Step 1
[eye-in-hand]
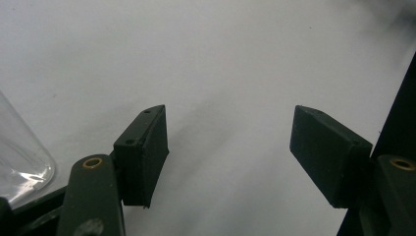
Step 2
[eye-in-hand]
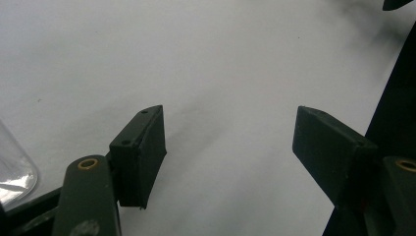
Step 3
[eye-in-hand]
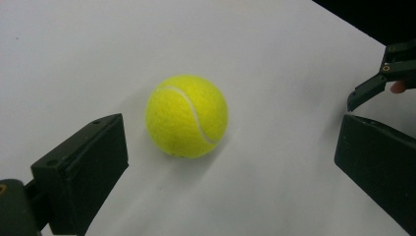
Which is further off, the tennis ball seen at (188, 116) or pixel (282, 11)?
Pixel (282, 11)

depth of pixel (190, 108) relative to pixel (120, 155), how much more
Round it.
2 inches

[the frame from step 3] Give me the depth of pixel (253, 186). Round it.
8 inches

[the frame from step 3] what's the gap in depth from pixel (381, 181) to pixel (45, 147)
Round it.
4 inches

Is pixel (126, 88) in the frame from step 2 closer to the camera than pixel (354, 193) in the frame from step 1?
No

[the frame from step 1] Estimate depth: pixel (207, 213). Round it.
5 inches

